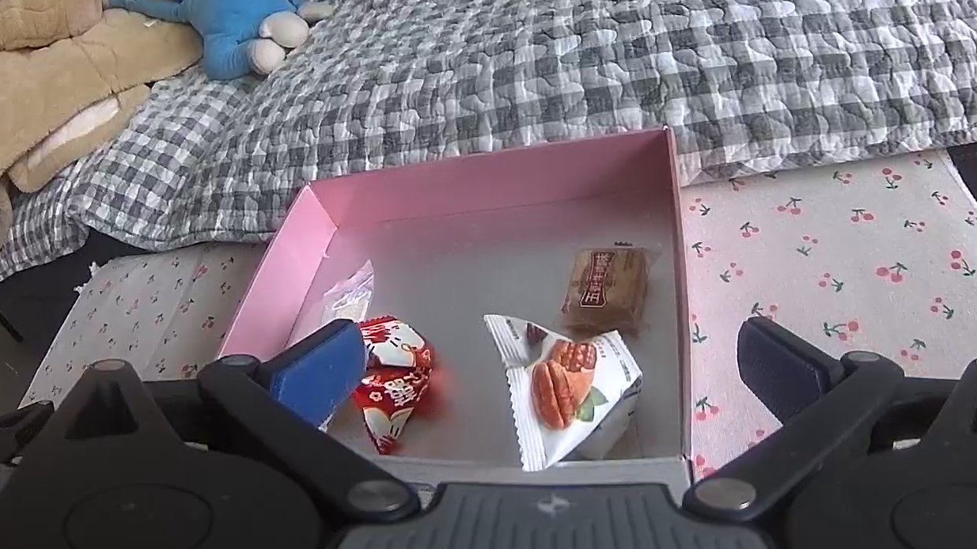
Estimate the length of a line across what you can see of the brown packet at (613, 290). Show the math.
Real size ~ 3.9 cm
Opposite edges: (567, 289), (646, 291)
Size in pixels = sqrt((646 - 567)**2 + (291 - 289)**2) = 79 px
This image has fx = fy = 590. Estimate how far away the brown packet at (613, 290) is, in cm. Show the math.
Depth = focal length * real size / size in pixels = 590 * 3.9 / 79 = 29.1 cm
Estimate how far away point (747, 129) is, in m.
0.34
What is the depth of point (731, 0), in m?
0.38
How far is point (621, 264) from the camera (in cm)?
29.2
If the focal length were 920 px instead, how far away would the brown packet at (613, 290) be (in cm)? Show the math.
Depth = focal length * real size / size in pixels = 920 * 3.9 / 79 = 45.4 cm
